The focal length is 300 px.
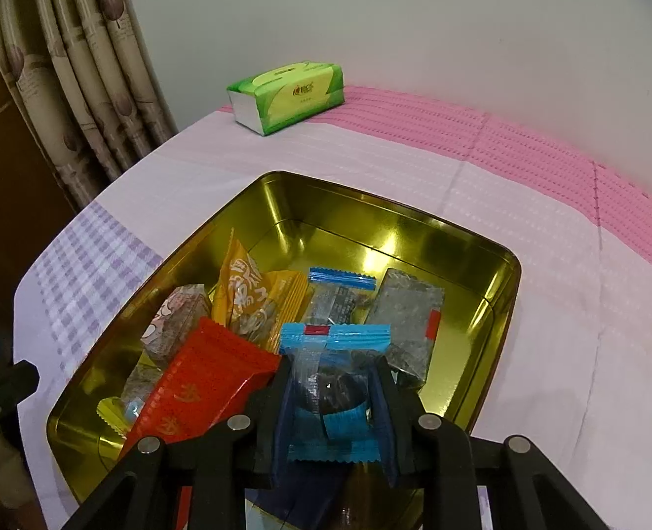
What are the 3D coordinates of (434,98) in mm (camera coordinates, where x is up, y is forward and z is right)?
(243, 372, 153)

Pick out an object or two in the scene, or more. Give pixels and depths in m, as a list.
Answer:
- red packet (206, 375): 0.128 m
- gold tin (384, 218): 0.180 m
- blue-ended snack packet (335, 346): 0.110 m

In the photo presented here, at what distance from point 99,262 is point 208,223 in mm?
178

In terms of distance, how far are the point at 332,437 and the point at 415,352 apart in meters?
0.05

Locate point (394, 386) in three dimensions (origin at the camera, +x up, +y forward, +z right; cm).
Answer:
(-3.8, 8.9, 2.2)

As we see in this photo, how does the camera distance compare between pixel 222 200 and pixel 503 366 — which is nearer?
pixel 503 366

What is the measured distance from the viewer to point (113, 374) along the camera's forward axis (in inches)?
5.62

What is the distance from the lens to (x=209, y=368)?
13.0cm

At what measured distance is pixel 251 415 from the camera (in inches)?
3.07

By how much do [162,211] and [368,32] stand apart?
0.37m

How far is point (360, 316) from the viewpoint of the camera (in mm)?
164

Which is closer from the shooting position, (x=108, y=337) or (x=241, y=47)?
(x=108, y=337)

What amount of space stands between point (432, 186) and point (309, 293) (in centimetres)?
15.4

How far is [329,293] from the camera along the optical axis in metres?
0.17

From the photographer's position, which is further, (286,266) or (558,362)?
(286,266)

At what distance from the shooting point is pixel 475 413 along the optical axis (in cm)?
9.2

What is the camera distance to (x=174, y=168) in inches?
13.40

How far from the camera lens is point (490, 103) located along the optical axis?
322 mm
